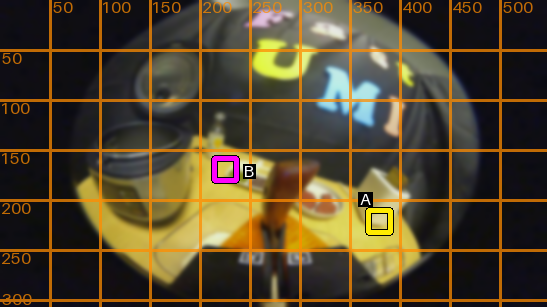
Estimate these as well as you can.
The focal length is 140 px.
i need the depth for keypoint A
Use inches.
12.1 in
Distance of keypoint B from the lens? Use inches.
18.2 in
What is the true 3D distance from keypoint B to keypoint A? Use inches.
23.0 in
